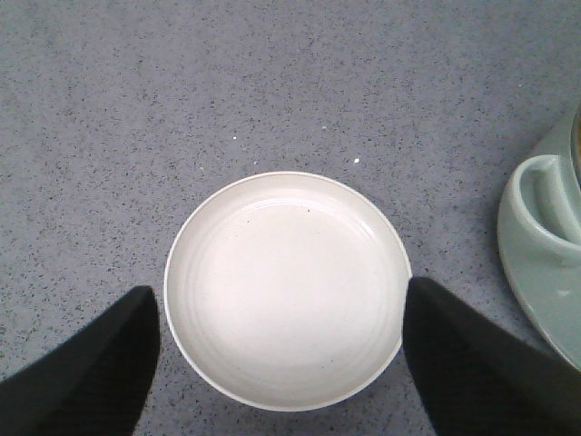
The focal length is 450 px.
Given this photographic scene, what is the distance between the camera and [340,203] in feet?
1.305

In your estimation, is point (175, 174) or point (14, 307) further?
point (175, 174)

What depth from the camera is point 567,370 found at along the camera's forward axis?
0.074m

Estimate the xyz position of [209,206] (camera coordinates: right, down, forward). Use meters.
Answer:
(-0.059, 0.007, 0.390)

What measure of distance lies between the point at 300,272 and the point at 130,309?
28.3 centimetres

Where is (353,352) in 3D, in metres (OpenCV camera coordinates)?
(0.057, 0.116, 0.340)

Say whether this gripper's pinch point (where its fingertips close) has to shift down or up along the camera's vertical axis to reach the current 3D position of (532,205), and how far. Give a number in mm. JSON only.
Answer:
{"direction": "up", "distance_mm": 25}

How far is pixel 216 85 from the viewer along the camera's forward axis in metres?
0.498

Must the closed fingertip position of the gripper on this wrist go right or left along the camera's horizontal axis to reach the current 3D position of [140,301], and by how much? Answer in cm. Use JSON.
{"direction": "left", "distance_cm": 3.2}

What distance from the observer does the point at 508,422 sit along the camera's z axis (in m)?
0.071

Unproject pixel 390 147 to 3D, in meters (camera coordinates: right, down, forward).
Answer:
(0.114, -0.052, 0.455)

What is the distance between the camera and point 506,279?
0.384 metres

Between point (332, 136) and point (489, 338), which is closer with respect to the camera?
point (489, 338)

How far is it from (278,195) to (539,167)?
0.204m

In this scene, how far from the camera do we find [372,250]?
380mm

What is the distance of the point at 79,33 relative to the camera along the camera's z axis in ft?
1.789

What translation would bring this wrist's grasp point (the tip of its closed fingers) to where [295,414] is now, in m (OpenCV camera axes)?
(0.013, 0.126, 0.208)

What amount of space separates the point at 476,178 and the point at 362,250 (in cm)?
14.5

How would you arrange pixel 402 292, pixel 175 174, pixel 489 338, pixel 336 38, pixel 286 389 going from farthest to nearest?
pixel 336 38, pixel 175 174, pixel 402 292, pixel 286 389, pixel 489 338

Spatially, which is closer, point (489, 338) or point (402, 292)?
point (489, 338)

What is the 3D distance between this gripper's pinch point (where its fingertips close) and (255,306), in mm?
248

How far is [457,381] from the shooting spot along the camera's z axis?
9.1 cm

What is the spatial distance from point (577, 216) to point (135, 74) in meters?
0.440

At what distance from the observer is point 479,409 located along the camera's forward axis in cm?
8.1

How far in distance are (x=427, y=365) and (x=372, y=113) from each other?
0.400 m

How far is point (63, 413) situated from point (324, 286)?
312 mm

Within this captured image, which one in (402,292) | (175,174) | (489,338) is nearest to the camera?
(489,338)
